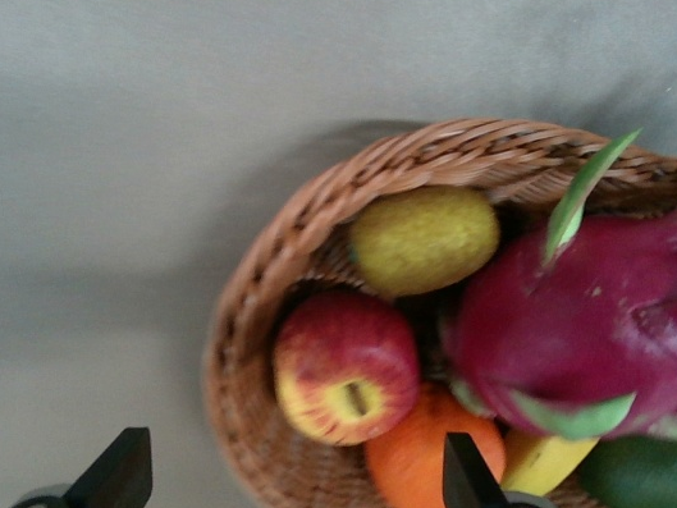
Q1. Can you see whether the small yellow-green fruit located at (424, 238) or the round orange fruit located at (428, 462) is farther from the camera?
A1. The round orange fruit.

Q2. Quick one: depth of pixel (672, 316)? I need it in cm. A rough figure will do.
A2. Approximately 18 centimeters.

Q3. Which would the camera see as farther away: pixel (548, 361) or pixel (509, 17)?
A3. Pixel (509, 17).

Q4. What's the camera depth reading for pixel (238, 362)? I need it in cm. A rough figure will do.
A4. Approximately 22 centimeters.

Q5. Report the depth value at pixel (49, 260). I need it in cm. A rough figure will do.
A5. Approximately 26 centimeters.

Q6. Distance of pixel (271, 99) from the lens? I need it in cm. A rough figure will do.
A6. Approximately 25 centimeters.

